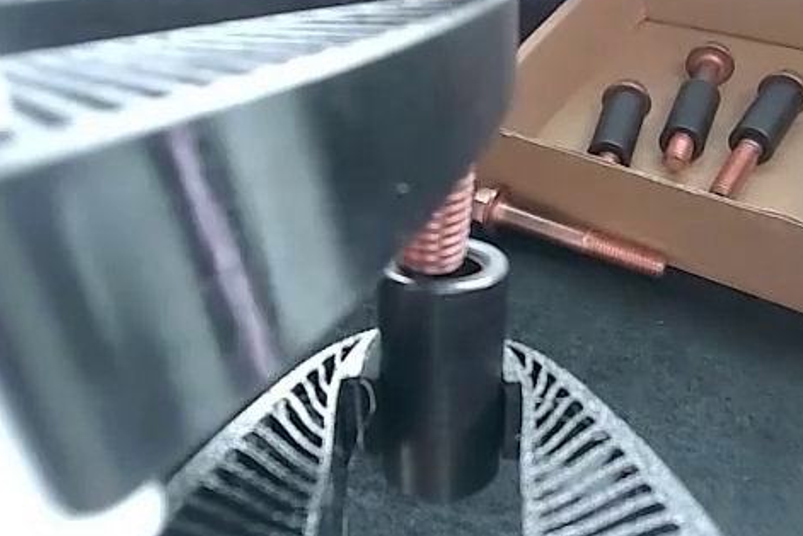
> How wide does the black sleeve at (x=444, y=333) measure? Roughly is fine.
18 mm
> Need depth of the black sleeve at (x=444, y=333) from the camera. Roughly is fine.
106 mm
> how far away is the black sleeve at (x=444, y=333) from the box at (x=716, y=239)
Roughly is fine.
183 mm
